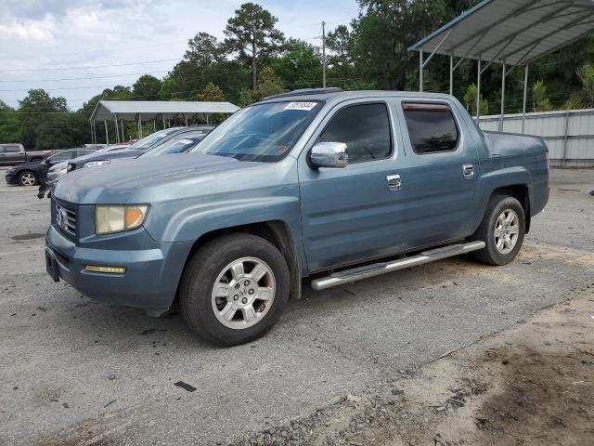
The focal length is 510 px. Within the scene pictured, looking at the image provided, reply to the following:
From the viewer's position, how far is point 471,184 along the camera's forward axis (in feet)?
17.1

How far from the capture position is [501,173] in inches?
217

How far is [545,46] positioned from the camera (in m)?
16.5

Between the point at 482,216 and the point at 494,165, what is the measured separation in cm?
55

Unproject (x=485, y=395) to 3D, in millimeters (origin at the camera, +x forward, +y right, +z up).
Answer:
(3098, 1138, -1037)

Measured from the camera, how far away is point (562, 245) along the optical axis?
6.80 metres

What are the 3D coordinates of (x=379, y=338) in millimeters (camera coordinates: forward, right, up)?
(3961, 633, -890)

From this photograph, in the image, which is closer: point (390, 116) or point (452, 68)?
point (390, 116)

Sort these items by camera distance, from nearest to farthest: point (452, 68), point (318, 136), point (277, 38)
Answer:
point (318, 136) < point (452, 68) < point (277, 38)

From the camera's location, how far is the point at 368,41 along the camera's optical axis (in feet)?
122

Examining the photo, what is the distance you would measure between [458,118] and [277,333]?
2918mm

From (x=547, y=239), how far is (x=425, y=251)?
2947mm

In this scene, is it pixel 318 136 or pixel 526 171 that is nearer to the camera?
pixel 318 136

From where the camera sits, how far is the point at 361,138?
450cm

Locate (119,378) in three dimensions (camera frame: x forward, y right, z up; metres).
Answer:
(3.40, -1.18, -1.03)

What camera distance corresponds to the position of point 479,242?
18.0ft

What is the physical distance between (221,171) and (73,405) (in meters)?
1.79

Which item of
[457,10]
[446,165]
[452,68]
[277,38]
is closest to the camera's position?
[446,165]

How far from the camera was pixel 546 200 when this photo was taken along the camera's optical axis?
6.25 metres

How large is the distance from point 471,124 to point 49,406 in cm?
456

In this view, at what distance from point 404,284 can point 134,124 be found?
71.2 meters

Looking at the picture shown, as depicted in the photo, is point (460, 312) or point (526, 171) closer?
point (460, 312)

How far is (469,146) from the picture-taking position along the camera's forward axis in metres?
5.22
